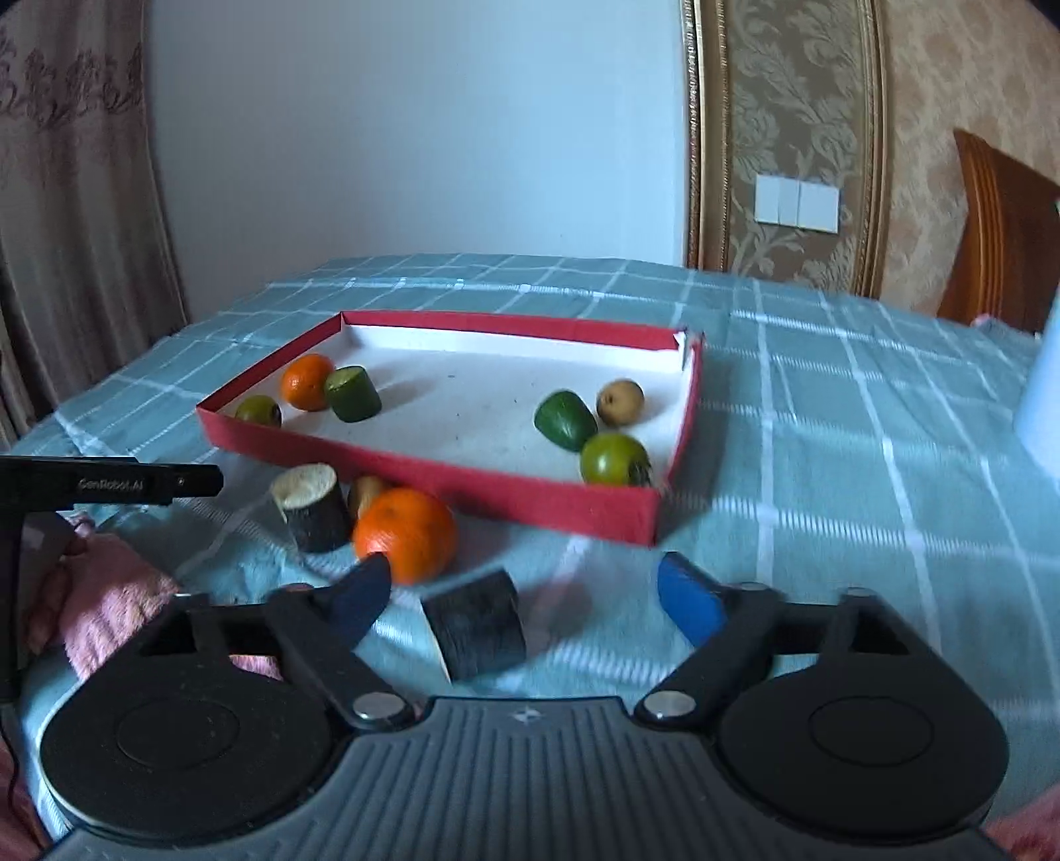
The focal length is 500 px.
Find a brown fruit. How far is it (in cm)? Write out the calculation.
Position in the image: (620, 402)
Edges: (596, 403), (644, 403)
Size in the image = 644 - 596 = 48 px
Actual size: about 2.9 cm
Depth = focal length * actual size / size in the image = 500 * 2.9 / 48 = 30.2 cm
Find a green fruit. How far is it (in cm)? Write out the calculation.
Position in the image: (564, 420)
Edges: (549, 439), (583, 402)
Size in the image = sqrt((583 - 549)^2 + (439 - 402)^2) = 50 px
Actual size: about 2.8 cm
Depth = focal length * actual size / size in the image = 500 * 2.8 / 50 = 28.0 cm
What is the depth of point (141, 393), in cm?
41.6
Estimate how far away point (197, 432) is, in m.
0.337
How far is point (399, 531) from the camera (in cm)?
19.6
